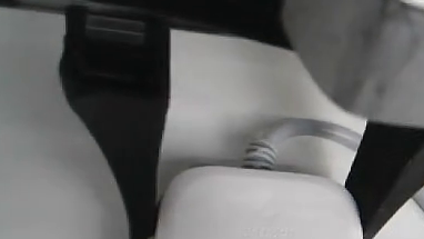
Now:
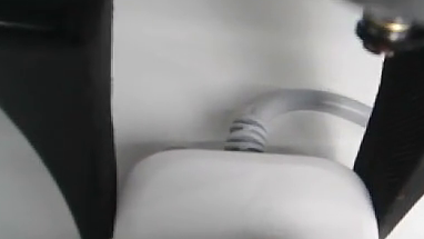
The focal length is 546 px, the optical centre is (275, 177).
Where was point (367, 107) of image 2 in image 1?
[357, 134]
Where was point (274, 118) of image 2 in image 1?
[282, 141]
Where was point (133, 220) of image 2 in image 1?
[172, 220]
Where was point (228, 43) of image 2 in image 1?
[245, 78]
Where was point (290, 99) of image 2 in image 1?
[295, 127]
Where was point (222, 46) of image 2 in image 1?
[240, 80]
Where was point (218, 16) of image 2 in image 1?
[237, 55]
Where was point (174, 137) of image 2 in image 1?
[199, 154]
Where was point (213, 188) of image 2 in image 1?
[234, 197]
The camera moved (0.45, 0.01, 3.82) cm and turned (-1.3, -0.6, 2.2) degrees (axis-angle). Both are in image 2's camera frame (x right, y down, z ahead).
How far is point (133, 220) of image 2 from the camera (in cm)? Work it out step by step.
Same point in image 1: (172, 220)
Lens distortion: small
Corrected for the turn = (172, 220) rotated by (1.3, 0.6, -2.2) degrees = (180, 211)
Parallax in x = 180 − 133 = 47 px
Pixels from centre = 180 − 275 = -95 px
Depth = (focal length × move right − pixels from centre × move ahead) / parallax = (546 × 0.45 − (-95) × 3.82) / 47 = (245.7 − (-362.9)) / 47 = 608.6 / 47 = 12.9 cm
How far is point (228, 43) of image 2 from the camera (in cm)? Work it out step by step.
Same point in image 1: (245, 78)
Lens distortion: small
Corrected for the turn = (245, 78) rotated by (1.3, 0.6, -2.2) degrees = (247, 66)
Parallax in y = 66 − 43 = 23 px
Pixels from centre = 66 − 177 = -111 px
Depth = (focal length × move down − pixels from centre × move ahead) / parallax = (546 × 0.01 − (-111) × 3.82) / 23 = (5.46 − (-424.02)) / 23 = 429.48 / 23 = 18.7 cm
